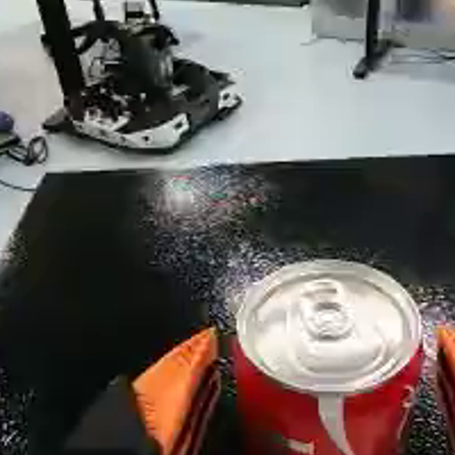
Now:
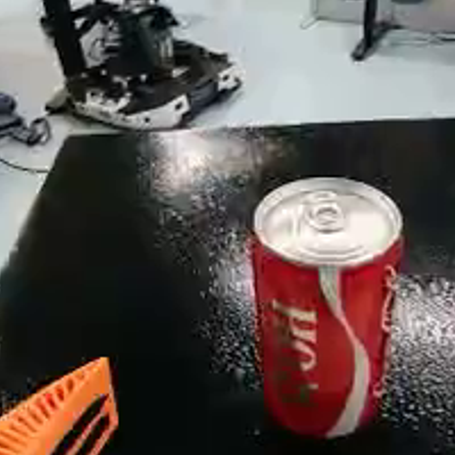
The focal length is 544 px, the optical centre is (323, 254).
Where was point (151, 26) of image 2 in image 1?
[151, 44]
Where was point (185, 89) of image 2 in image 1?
[185, 108]
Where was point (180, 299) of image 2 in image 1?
hidden
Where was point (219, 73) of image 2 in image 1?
[219, 92]
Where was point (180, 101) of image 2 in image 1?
[180, 120]
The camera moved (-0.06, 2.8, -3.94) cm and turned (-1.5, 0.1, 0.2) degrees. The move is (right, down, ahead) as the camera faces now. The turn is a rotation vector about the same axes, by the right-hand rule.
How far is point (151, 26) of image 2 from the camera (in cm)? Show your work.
Match in image 1: (151, 44)
Lens distortion: small
With the camera's turn undone = (151, 44) rotated by (1.5, -0.1, -0.2) degrees = (147, 28)
Parallax in x = 147 - 151 = -4 px, too small to triangulate
Depth by eye ~ 208.4 cm
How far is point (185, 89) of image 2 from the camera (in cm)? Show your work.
Match in image 1: (185, 108)
Lens distortion: small
With the camera's turn undone = (185, 108) rotated by (1.5, -0.1, -0.2) degrees = (182, 93)
Parallax in y = 93 - 89 = 4 px, too small to triangulate
Depth by eye ~ 216.6 cm
